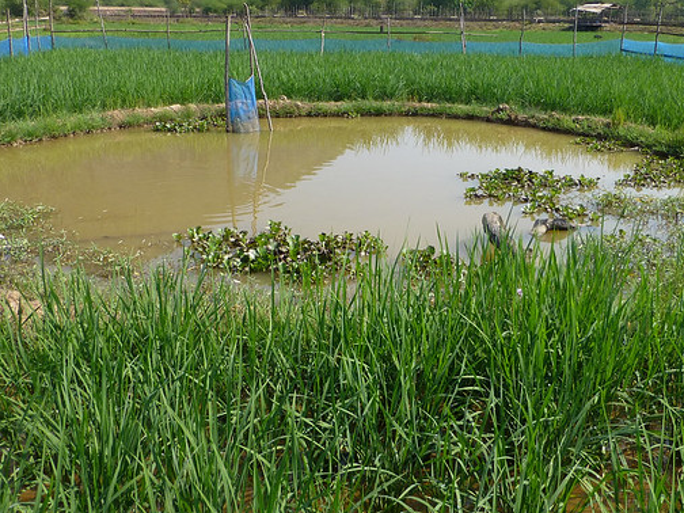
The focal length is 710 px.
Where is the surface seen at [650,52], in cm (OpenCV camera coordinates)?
(759, -502, 1708)

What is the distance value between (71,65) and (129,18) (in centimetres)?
2750

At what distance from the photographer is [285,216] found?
19.7 feet

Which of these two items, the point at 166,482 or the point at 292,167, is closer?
the point at 166,482

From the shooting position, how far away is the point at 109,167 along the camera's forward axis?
771cm

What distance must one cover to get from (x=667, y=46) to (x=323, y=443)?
18.7 metres

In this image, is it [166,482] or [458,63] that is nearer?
[166,482]

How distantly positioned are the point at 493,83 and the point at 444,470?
9.57 meters

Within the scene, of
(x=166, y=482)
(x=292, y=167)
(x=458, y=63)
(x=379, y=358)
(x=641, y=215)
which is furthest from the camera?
(x=458, y=63)

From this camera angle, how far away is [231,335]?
2355 mm

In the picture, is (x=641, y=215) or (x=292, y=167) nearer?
(x=641, y=215)

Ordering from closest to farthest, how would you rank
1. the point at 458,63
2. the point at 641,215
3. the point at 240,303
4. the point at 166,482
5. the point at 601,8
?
1. the point at 166,482
2. the point at 240,303
3. the point at 641,215
4. the point at 458,63
5. the point at 601,8

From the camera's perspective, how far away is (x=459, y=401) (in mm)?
2506

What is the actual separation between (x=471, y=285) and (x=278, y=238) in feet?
8.80

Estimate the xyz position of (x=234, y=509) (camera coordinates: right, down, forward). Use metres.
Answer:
(-0.25, 0.60, 1.70)

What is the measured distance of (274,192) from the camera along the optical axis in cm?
679

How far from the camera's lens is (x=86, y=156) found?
26.9ft

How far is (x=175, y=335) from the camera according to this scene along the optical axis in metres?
2.37

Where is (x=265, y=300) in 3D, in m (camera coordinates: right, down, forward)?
(-0.38, 0.22, 3.53)

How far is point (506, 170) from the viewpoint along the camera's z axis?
707cm

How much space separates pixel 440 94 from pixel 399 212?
5.65 metres

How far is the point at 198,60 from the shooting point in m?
12.9

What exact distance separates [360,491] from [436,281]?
859 millimetres
